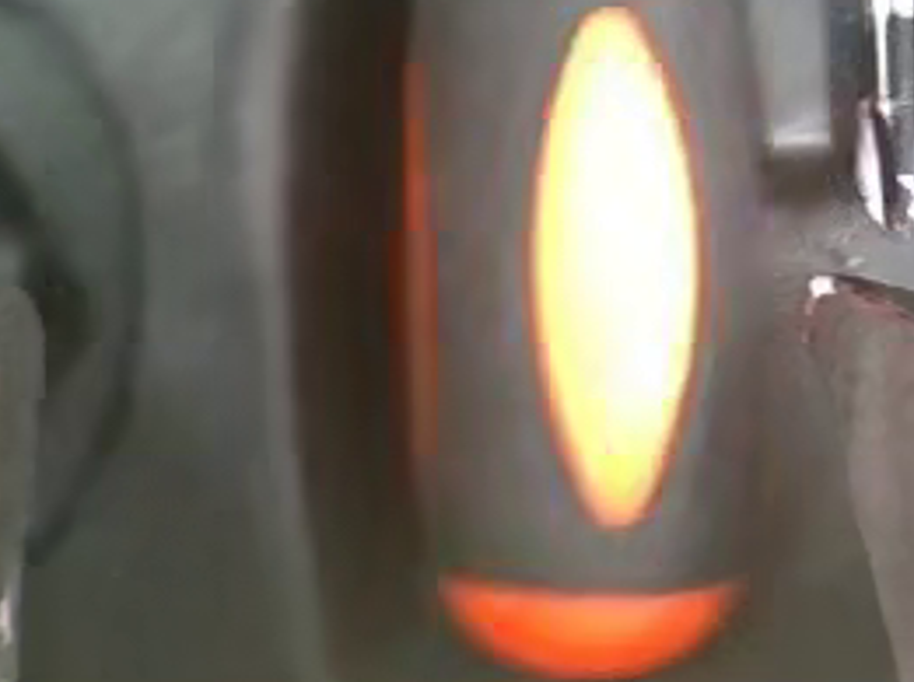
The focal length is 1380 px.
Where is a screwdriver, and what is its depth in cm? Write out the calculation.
Location: (579, 113)
Opposite edges: (414, 6), (737, 6)
Size in pixels = 737 − 414 = 323 px
Real size ≈ 2.4 cm
Depth = focal length × real size / size in pixels = 1380 × 2.4 / 323 = 10.3 cm
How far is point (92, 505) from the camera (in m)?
0.104
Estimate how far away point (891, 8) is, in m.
0.105
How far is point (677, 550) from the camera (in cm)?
9.6
